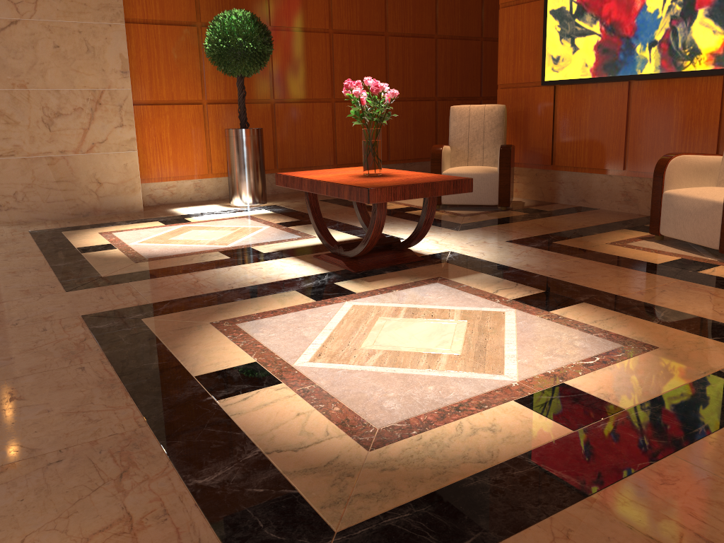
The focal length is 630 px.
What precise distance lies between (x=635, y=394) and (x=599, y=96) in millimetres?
4130

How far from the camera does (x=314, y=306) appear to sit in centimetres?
306

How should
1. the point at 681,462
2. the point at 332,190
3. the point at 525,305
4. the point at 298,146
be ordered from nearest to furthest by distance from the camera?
the point at 681,462, the point at 525,305, the point at 332,190, the point at 298,146

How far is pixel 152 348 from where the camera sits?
2.56m

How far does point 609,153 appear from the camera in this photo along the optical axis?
5545 mm

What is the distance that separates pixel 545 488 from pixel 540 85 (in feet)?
17.1

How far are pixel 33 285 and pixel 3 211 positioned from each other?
2.55 metres

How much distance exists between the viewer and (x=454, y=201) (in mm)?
5874

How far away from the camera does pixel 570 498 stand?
4.97ft

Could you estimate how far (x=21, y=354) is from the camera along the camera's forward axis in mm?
2530

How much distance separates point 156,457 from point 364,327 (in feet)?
3.89

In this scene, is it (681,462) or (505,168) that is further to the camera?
(505,168)

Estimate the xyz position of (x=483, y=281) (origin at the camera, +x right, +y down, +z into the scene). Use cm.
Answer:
(67, 19, 343)

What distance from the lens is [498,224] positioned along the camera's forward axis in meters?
5.11

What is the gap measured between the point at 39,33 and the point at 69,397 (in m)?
4.61

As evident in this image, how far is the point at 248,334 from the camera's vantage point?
2.70 metres

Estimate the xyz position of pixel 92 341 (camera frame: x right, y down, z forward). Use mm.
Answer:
(-1139, 404, 2654)

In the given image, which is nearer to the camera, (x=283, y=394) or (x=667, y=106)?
(x=283, y=394)

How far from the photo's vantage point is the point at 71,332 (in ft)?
9.11

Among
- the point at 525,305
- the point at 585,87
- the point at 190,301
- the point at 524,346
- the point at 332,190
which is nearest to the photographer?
the point at 524,346

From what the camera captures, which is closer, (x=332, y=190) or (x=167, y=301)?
(x=167, y=301)

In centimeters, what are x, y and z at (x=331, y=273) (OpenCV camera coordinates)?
(-18, 16, 369)

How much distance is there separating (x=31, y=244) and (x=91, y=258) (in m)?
0.88
